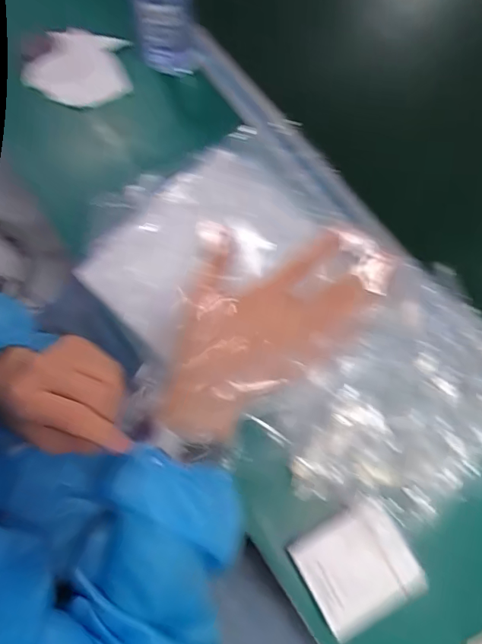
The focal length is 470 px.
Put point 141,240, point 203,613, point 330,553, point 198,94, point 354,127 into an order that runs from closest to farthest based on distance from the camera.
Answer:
point 203,613 < point 330,553 < point 141,240 < point 198,94 < point 354,127

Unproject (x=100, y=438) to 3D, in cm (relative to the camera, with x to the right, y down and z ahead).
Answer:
(-9.6, 8.0, 32.5)

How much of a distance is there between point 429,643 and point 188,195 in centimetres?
55.4

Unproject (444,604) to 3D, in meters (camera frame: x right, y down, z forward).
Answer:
(0.201, 0.279, 0.473)

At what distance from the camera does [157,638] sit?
0.359m

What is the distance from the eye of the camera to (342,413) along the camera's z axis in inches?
18.43

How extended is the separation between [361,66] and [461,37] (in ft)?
1.199

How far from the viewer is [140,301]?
1.860 ft

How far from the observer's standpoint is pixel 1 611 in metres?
0.296

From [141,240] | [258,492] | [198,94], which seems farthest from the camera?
[198,94]

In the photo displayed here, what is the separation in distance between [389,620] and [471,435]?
20.2 centimetres

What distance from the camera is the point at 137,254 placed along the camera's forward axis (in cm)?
58.2

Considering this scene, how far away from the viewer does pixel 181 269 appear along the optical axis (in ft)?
1.863

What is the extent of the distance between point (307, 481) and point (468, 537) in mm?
172

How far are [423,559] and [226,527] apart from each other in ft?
0.806

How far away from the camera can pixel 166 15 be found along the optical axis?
0.591 metres

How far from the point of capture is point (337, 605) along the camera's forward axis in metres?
0.442

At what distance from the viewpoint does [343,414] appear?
468mm

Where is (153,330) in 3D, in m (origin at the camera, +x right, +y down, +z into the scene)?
(-0.103, 0.010, 0.555)

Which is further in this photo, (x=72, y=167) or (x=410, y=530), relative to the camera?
(x=72, y=167)

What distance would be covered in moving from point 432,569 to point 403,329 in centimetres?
24.4

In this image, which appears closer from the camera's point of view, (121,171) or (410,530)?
(410,530)

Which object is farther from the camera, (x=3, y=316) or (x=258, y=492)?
(x=258, y=492)
